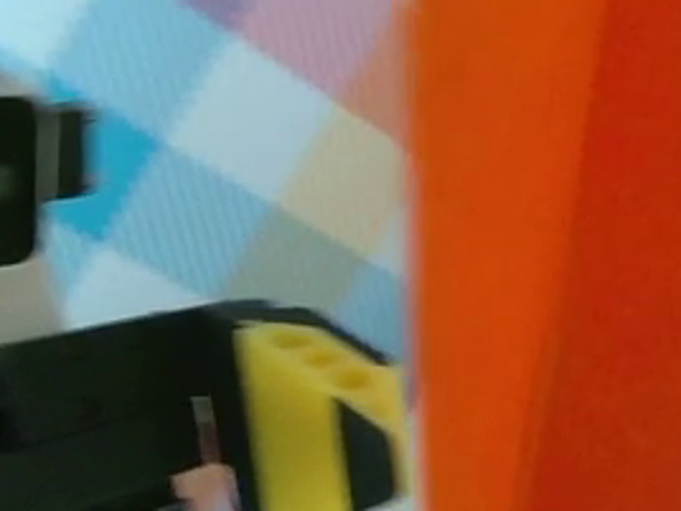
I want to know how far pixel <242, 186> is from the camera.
About 29.2 in from the camera.
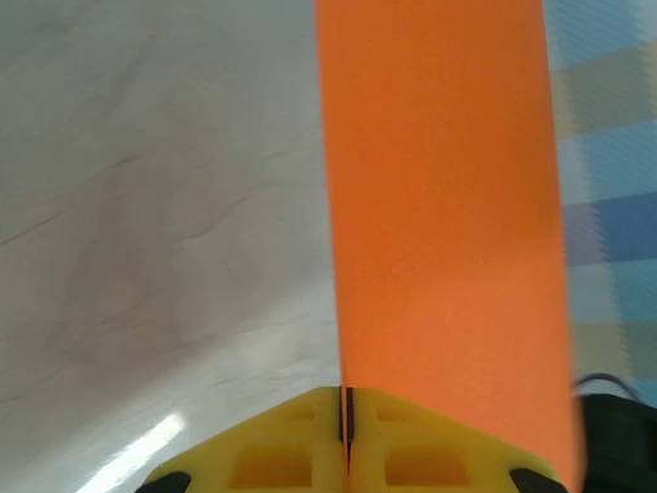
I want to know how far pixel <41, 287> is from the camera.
About 7.8 in from the camera.
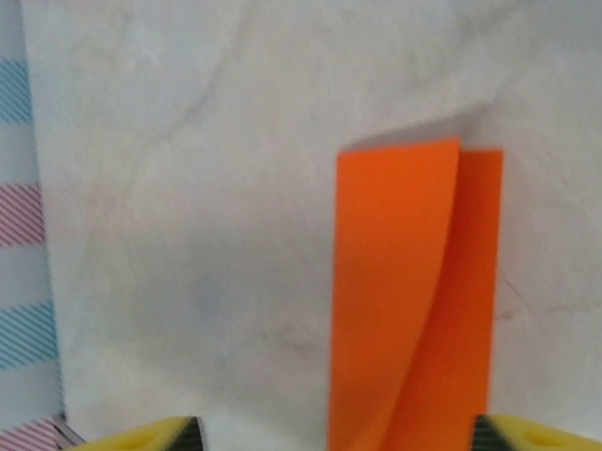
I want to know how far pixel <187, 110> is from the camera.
About 15.1 in from the camera.
